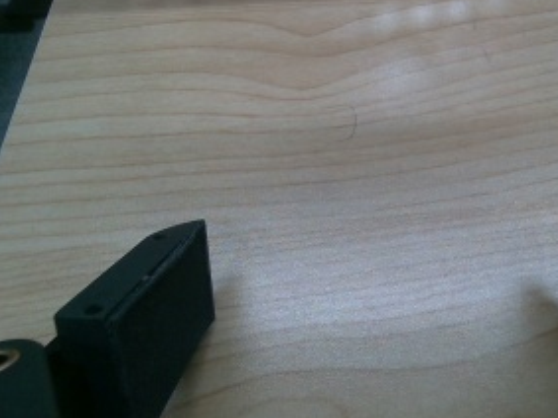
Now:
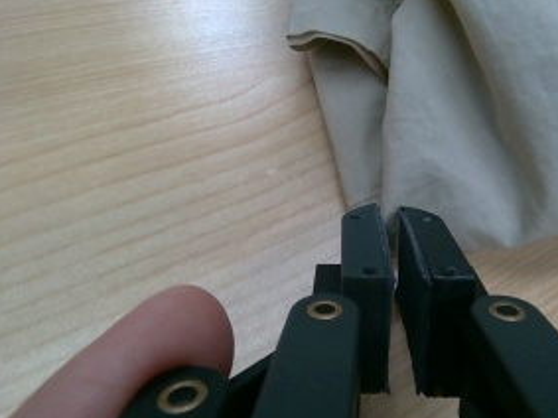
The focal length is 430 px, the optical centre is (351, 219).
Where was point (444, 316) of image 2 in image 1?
on the gripper
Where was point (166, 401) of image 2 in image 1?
on the gripper
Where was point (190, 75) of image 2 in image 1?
out of view
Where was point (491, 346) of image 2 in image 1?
on the gripper
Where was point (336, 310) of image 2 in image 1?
on the gripper
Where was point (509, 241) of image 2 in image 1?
out of view
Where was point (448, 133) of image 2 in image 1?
out of view
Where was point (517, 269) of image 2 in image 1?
out of view
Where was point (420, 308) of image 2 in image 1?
on the gripper
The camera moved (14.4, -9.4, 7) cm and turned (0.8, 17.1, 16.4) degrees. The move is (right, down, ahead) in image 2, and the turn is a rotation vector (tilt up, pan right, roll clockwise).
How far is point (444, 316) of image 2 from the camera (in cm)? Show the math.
In image 1: it moves with the camera, so can't triangulate
Depth by eye ≈ 7.4 cm
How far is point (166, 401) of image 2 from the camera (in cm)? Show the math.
In image 1: it moves with the camera, so can't triangulate
Depth by eye ≈ 5.6 cm
